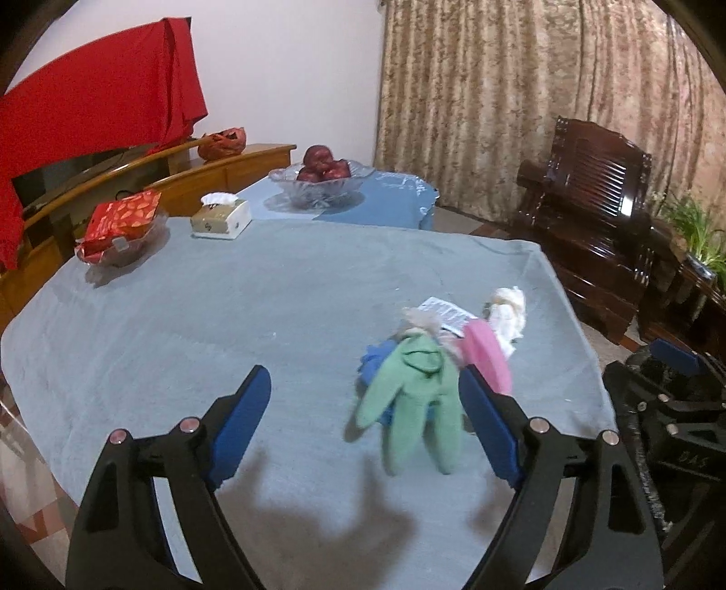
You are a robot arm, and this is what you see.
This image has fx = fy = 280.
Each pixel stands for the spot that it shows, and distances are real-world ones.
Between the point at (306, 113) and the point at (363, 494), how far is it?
2147 millimetres
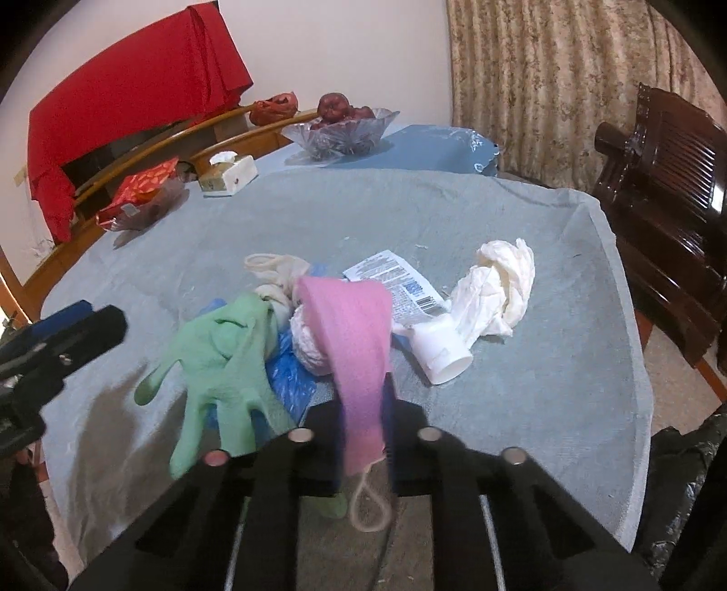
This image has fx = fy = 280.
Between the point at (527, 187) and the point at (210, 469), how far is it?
391 millimetres
